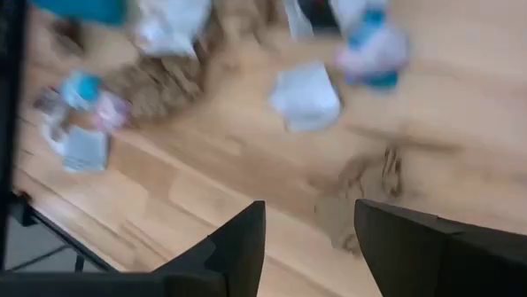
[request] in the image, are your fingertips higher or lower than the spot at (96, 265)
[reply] Higher
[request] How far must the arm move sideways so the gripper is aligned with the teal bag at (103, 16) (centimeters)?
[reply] Left by 22.3 cm
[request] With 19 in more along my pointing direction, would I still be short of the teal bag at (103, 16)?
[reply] No
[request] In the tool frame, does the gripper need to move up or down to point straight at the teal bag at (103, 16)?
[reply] Up
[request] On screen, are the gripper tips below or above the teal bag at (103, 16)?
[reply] Below
